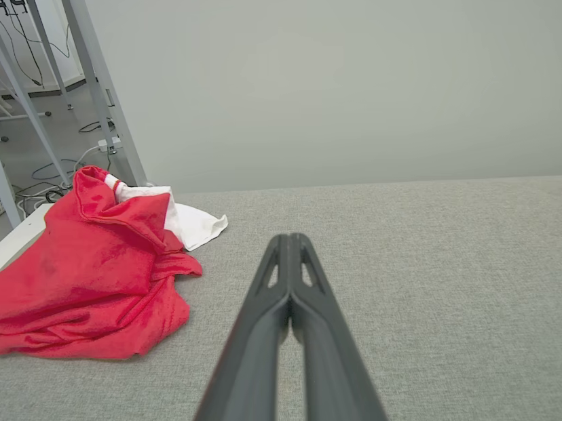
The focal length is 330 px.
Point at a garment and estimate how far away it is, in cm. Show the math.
Pixel: (83, 299)
Endpoints: (45, 356), (169, 199)
Span in the image = sqrt((169 - 45)^2 + (356 - 199)^2) = 200 px
Physical span ≈ 16.7 cm
Depth = focal length * physical span / span in the image = 330 * 16.7 / 200 = 27.6 cm
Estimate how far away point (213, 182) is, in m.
0.748
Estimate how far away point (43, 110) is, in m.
2.285
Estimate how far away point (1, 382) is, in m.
0.257
